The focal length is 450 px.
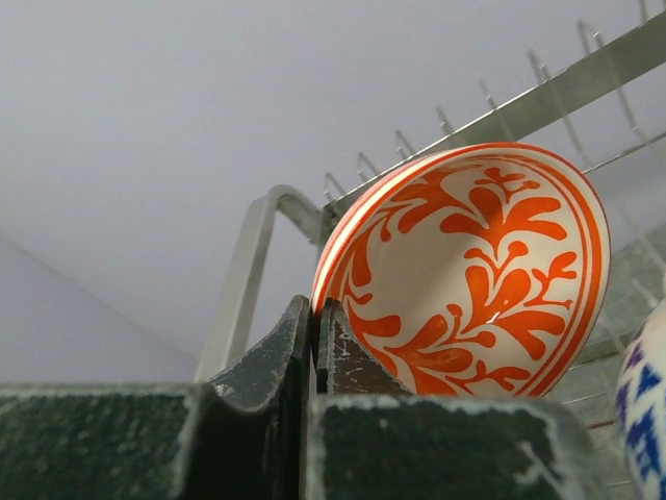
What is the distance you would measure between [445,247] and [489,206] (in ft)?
0.080

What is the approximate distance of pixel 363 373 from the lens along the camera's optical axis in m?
0.084

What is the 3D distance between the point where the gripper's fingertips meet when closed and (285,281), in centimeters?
43.1

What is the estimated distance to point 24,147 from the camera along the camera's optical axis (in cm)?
44.4

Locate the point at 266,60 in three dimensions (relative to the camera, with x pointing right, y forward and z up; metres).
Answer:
(-0.062, 0.426, 0.179)

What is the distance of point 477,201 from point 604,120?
423 millimetres

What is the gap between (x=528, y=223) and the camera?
0.560ft

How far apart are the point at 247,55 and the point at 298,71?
49 mm

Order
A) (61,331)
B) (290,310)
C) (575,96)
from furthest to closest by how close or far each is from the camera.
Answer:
(61,331)
(575,96)
(290,310)

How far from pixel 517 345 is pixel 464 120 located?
0.345 metres

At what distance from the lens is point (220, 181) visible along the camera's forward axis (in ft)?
1.610

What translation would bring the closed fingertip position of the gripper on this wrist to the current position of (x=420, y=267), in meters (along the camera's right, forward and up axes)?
(0.041, 0.037, 0.011)

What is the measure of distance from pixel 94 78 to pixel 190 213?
161 mm

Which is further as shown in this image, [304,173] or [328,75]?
[304,173]

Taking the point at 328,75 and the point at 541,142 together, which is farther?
the point at 541,142

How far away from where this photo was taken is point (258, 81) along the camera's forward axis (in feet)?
1.430

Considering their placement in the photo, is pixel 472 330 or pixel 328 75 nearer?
pixel 472 330

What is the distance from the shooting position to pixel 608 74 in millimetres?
260

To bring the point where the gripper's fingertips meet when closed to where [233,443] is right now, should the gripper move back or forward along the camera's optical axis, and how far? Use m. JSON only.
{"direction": "back", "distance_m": 0.106}

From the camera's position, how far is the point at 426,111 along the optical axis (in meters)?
0.466

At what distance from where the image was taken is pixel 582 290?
16.9cm

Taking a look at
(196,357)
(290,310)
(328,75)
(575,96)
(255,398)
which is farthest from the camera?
(196,357)

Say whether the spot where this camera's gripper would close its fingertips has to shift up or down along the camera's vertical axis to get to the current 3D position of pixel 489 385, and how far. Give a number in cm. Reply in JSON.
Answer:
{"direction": "down", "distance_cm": 3.7}

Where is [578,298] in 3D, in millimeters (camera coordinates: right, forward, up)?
(94, 170, -19)

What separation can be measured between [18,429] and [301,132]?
1.495 feet

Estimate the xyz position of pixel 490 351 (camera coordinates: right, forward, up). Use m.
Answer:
(0.066, 0.187, -0.043)

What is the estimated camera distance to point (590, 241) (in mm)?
161
